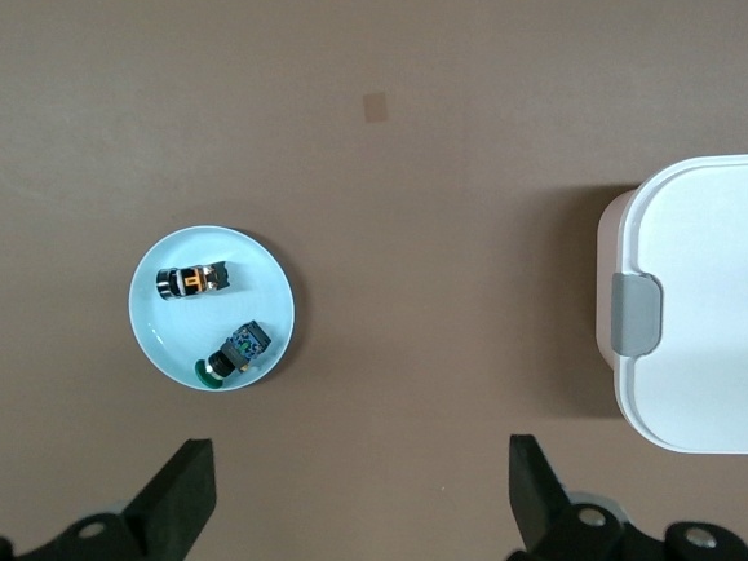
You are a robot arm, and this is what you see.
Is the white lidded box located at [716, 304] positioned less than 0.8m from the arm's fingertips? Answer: Yes.
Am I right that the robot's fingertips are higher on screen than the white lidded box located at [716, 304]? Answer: No.
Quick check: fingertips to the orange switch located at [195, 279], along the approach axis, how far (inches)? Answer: 14.2
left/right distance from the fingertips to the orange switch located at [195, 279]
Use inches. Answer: 7.9 left
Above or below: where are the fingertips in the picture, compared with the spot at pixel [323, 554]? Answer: Above.
